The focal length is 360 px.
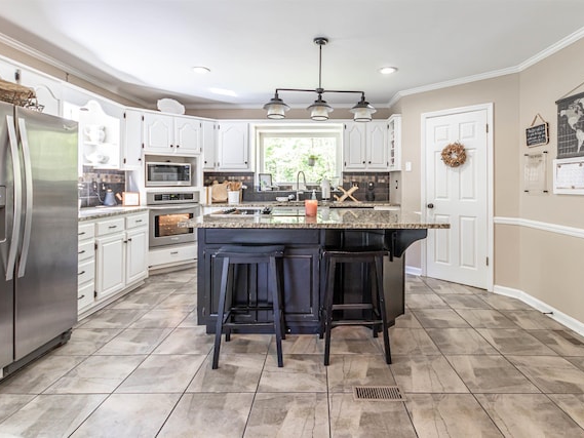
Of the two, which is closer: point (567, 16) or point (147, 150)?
point (567, 16)

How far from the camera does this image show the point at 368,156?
209 inches

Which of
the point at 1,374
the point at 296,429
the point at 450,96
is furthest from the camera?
the point at 450,96

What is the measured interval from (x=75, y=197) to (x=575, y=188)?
392cm

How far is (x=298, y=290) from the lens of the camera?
2756 millimetres

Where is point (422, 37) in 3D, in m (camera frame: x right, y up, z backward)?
(1.10, 1.54, -3.05)

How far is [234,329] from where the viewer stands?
2.77m

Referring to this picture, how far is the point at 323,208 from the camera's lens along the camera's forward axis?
431 centimetres

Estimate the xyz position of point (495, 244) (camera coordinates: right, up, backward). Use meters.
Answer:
(2.24, -0.28, -3.95)

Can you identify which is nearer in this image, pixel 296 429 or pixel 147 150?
pixel 296 429

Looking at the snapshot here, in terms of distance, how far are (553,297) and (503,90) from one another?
2.17 metres

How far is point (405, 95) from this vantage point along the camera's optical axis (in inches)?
185

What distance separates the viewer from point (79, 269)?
10.3ft

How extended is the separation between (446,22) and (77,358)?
3.62 metres

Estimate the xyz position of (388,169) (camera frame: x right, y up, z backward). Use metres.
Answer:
(1.40, 0.71, -5.22)

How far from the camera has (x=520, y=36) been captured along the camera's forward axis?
3.01 meters

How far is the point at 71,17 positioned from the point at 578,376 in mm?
4245

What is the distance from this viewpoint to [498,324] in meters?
3.03

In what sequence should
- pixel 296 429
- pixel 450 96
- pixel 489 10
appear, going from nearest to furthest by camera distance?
pixel 296 429 → pixel 489 10 → pixel 450 96

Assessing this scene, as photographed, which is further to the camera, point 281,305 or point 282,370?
point 281,305

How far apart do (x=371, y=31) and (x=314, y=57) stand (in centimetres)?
72

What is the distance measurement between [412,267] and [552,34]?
289 cm

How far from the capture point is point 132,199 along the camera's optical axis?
4573 mm
